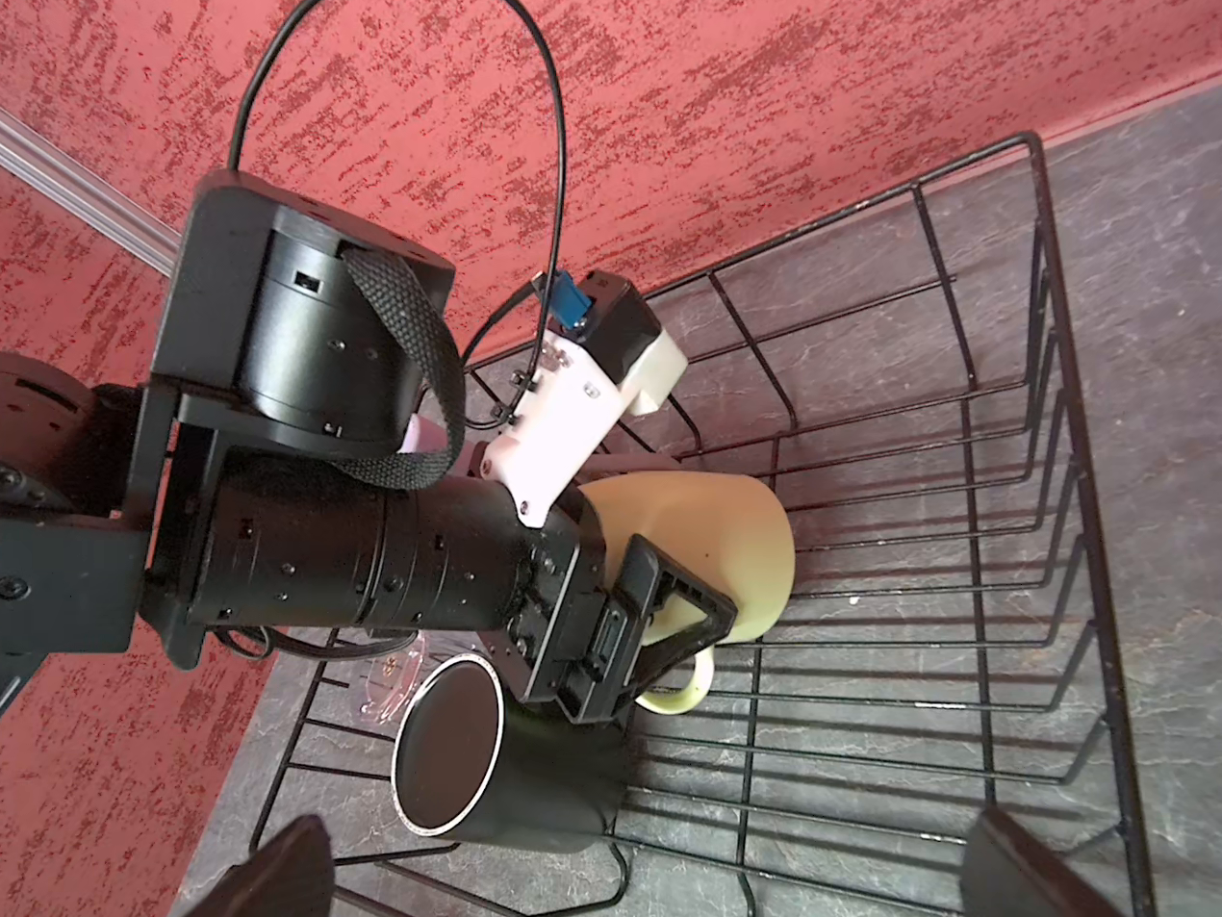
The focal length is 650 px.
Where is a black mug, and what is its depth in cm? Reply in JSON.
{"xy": [510, 777], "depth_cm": 29.5}
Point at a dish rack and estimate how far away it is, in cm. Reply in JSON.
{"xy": [882, 372], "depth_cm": 41.2}
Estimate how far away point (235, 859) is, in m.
0.60
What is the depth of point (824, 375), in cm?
44.0
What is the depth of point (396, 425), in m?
0.20
